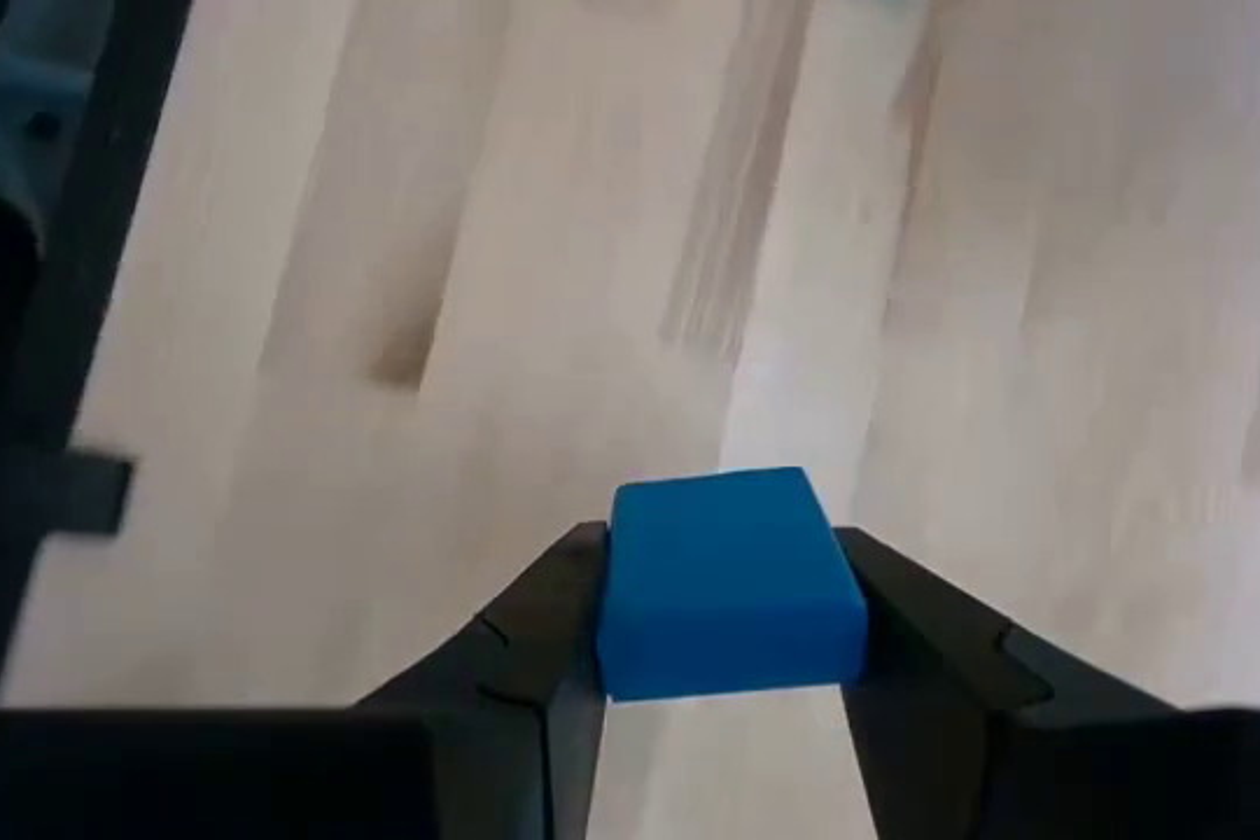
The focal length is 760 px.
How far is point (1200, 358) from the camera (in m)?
0.263
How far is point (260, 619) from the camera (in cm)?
21.7
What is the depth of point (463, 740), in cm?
4.5
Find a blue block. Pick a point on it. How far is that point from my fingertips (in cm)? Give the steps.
Where the fingertips would meet: pixel (718, 552), depth ≈ 10.9 cm
Blue block: pixel (733, 607), depth ≈ 8.0 cm
Forward = object depth - fingertip depth = 8.0 - 10.9 = -2.9 cm
Right of the fingertips ≈ -0.1 cm
Down from the fingertips ≈ 0.1 cm
Total distance = sqrt(forward^2 + right^2 + down^2) = sqrt((-2.9)^2 + (-0.1)^2 + 0.1^2) = 2.9 cm
